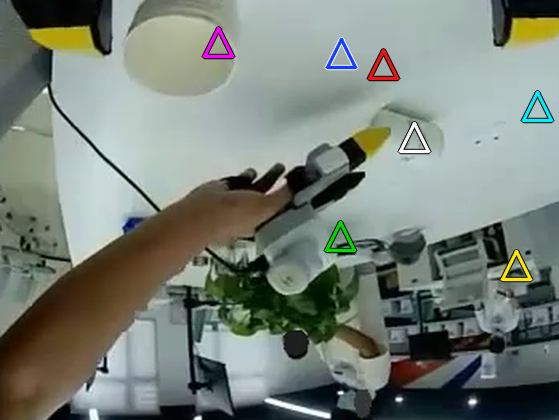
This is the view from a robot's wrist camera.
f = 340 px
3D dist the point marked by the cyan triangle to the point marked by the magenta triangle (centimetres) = 47
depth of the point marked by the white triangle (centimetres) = 40
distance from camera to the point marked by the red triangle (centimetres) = 34
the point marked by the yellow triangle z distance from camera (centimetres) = 237
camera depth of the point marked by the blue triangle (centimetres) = 33
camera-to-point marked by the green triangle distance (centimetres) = 103
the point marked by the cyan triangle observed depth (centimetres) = 38
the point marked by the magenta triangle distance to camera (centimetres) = 20
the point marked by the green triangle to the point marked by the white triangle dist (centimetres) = 66
